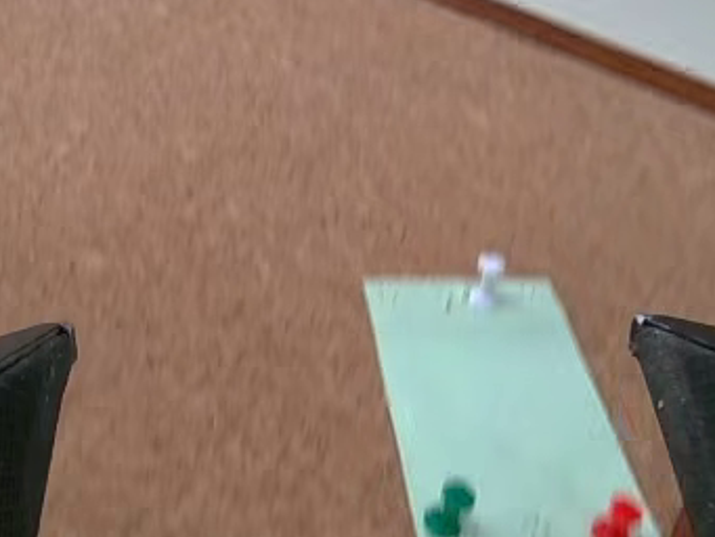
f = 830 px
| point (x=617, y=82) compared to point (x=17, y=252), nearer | point (x=17, y=252) |
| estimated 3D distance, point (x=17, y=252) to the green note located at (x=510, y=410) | 0.121m |
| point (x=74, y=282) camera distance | 0.190m |
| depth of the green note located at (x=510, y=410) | 0.187m |
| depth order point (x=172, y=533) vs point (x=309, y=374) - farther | point (x=309, y=374) |
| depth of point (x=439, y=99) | 0.271m |
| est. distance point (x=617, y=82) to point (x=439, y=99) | 0.070m |
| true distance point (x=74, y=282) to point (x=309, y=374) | 0.060m |
